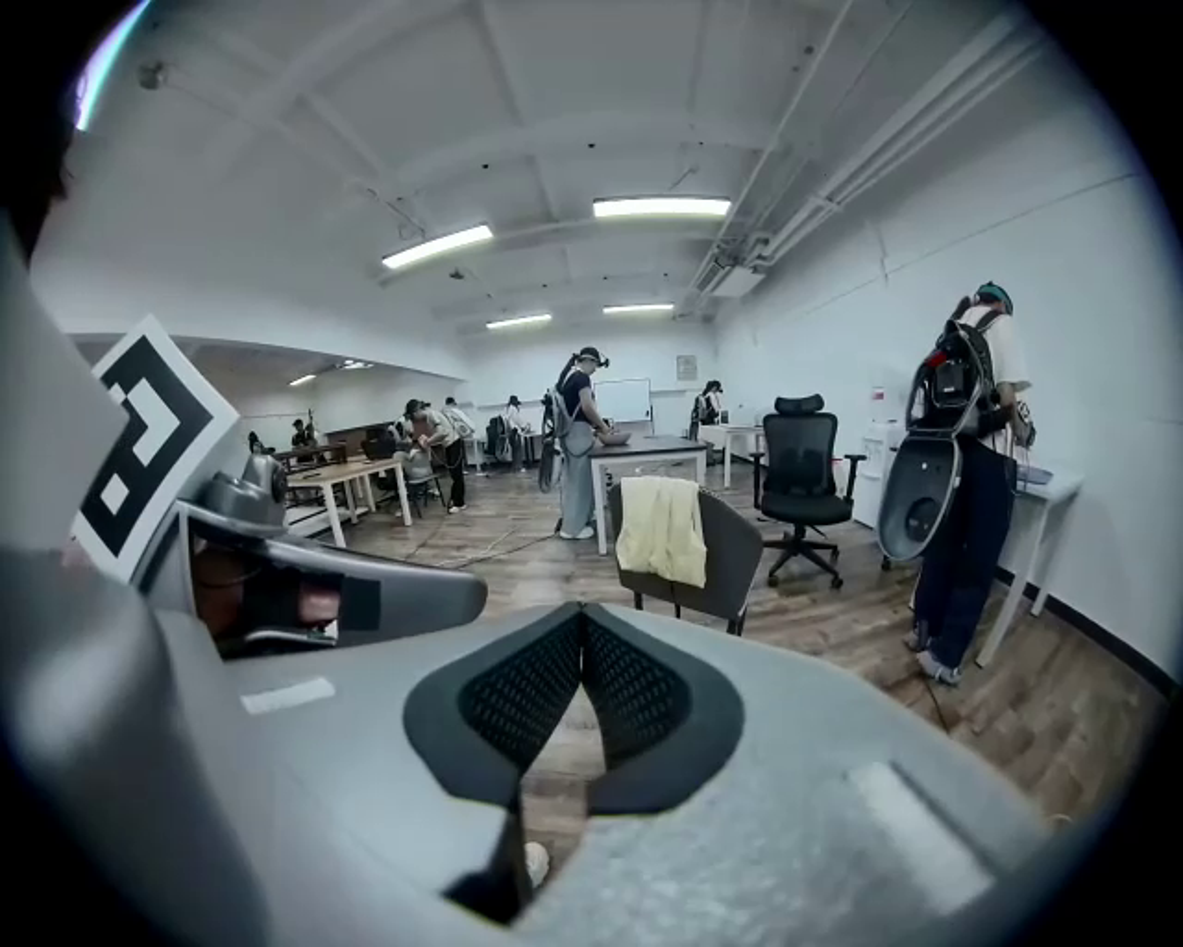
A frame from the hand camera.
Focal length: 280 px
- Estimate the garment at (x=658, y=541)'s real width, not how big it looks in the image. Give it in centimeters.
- roughly 18.3 centimeters
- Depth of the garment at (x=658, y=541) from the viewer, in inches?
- The depth is 23.7 inches.
